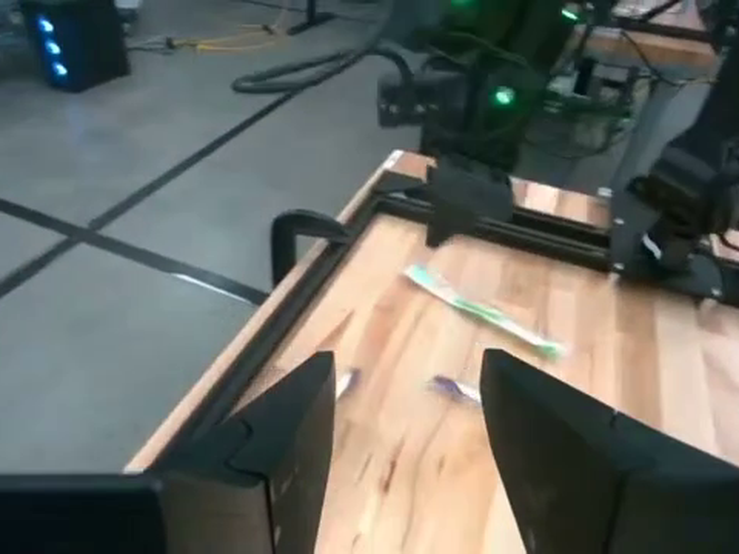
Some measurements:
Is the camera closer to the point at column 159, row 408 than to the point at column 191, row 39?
yes
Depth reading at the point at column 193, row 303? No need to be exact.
1.7 metres
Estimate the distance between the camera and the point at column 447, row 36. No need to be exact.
0.3 metres
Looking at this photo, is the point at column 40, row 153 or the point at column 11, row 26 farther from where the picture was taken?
the point at column 11, row 26
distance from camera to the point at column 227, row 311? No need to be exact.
1.7 metres
